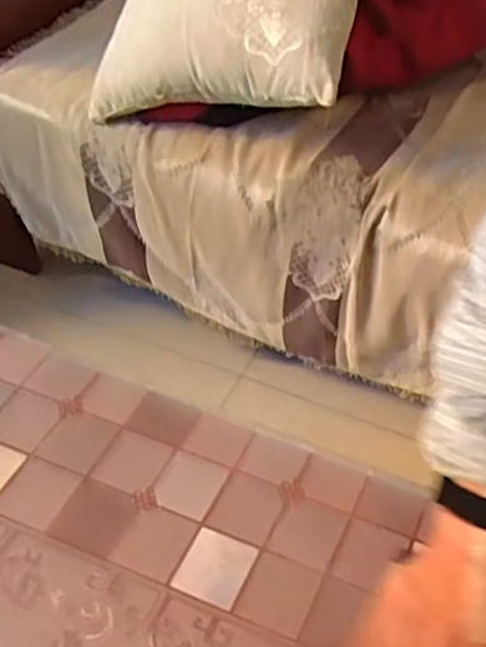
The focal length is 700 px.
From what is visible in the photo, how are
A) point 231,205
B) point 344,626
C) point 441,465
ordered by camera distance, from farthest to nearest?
1. point 231,205
2. point 344,626
3. point 441,465

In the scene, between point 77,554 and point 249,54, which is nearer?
point 77,554

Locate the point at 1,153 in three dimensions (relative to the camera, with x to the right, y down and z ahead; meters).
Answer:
(-0.353, -0.249, 1.119)

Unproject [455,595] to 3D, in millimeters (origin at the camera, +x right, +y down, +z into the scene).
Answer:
(132, 170, 412)

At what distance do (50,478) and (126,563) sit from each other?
0.321ft

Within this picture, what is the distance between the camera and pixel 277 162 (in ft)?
3.288

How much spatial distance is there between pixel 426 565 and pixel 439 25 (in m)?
0.928

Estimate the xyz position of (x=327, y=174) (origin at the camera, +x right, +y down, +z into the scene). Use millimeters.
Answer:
(119, -204, 980)

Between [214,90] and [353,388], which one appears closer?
[214,90]

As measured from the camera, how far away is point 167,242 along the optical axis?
3.716 ft

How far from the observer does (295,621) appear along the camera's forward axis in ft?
1.536

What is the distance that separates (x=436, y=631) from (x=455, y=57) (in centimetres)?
99.1

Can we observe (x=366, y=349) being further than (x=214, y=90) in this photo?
Yes

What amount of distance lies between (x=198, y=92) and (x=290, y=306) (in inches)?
12.83

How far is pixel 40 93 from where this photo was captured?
1.112 m

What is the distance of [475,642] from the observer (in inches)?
15.53

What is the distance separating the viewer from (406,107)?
1.114m

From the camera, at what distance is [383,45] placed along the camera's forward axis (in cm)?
107.3

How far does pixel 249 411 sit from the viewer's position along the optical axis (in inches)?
46.99

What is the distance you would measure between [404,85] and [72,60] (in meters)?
0.520

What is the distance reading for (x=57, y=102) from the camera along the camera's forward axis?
1.120 m

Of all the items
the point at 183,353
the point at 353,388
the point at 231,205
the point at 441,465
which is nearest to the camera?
the point at 441,465

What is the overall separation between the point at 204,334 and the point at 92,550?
31.64 inches
